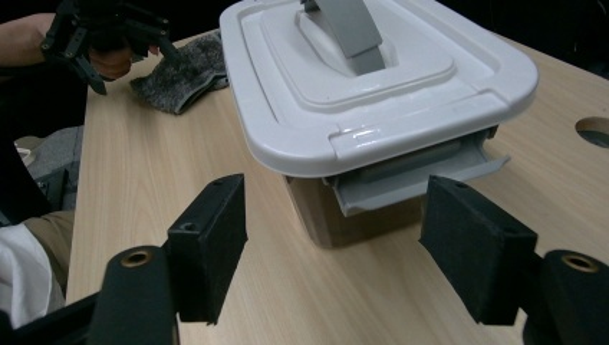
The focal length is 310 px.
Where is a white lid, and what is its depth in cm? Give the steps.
Location: (332, 120)
Opposite edges: (231, 88), (533, 88)
Apparent size = 533 - 231 = 302 px
Physical size ~ 16.8 cm
Depth = focal length * physical size / apparent size = 310 * 16.8 / 302 = 17.2 cm
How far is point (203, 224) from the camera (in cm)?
7.2
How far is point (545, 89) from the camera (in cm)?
36.4
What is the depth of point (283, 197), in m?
0.31
